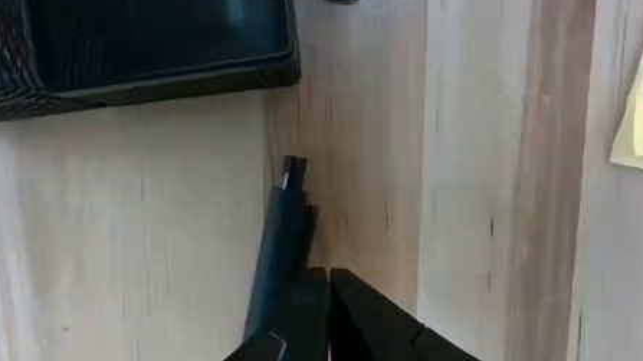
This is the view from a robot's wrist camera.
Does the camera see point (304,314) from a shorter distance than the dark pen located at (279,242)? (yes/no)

Yes

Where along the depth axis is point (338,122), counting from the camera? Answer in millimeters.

130mm

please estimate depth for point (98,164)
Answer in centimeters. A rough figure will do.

13cm

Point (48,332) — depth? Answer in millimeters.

132mm

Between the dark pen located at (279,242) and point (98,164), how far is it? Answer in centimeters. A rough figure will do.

6cm

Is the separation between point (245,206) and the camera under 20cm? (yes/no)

Yes

